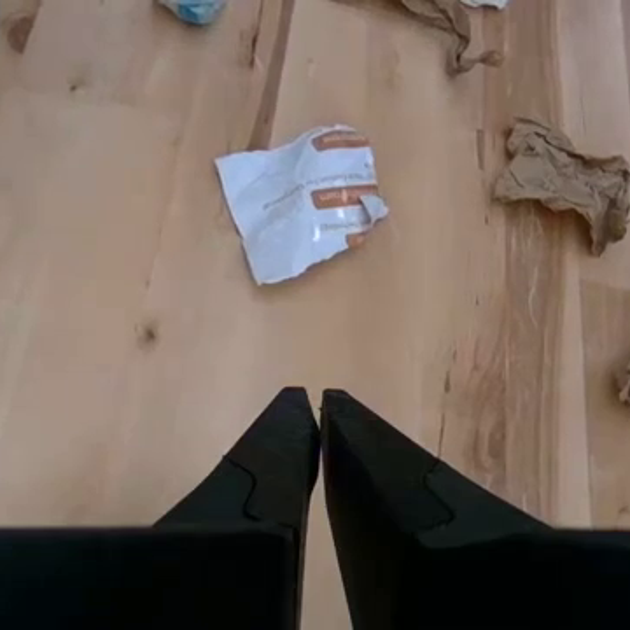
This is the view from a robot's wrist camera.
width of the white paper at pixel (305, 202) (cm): 7.5
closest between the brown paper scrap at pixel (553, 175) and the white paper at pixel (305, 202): white paper
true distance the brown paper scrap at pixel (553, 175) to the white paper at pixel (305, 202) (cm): 14.9
